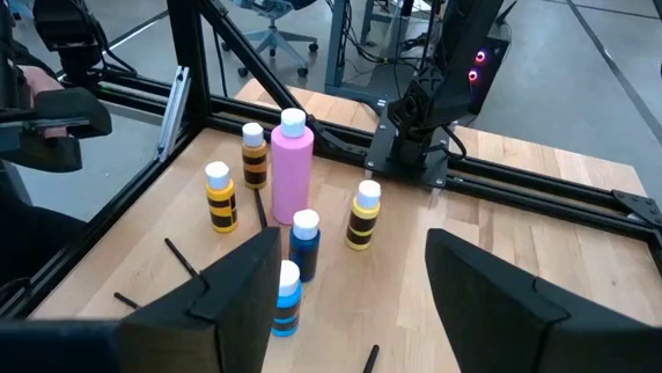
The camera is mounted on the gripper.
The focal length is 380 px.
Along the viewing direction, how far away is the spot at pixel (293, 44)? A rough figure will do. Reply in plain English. It's about 9 feet away.
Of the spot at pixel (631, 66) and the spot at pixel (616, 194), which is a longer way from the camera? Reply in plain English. My answer is the spot at pixel (631, 66).
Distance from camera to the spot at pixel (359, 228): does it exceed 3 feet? no
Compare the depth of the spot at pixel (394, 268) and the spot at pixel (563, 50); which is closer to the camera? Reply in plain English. The spot at pixel (394, 268), it seems.
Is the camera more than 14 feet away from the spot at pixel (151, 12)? no
